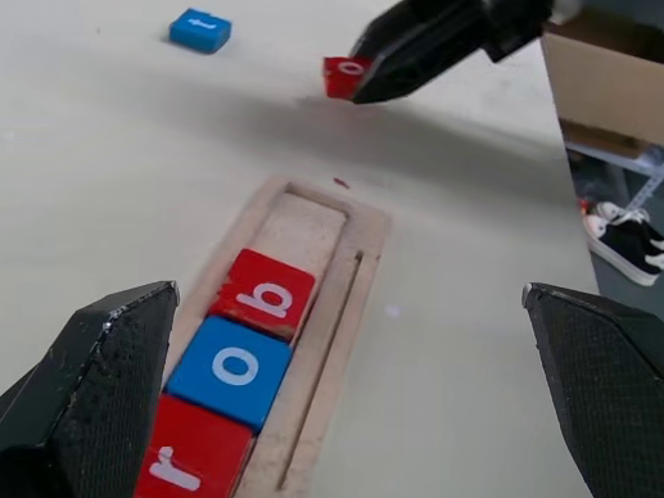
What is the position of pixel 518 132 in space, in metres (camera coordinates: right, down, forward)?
(0.123, -0.077, 0.344)

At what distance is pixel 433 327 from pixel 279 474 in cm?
8.6

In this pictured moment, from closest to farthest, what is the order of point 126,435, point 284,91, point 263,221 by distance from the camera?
point 126,435 → point 263,221 → point 284,91

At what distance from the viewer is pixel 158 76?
0.917 ft

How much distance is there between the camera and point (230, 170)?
23.7 centimetres

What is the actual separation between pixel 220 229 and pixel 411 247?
85 mm

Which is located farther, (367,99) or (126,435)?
(367,99)

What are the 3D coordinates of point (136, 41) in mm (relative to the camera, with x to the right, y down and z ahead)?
(-117, -125, 301)

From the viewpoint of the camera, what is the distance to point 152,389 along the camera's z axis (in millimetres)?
87

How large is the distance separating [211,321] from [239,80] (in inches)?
7.20

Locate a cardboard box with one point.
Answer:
(614, 76)

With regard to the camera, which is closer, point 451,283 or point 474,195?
point 451,283

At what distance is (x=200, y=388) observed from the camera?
147 millimetres

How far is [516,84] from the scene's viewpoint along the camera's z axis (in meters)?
0.405

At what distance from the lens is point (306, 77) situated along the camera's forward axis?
32.1 centimetres

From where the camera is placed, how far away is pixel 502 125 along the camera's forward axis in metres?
0.345

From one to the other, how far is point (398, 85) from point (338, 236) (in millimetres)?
105

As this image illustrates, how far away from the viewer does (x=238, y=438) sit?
138 millimetres
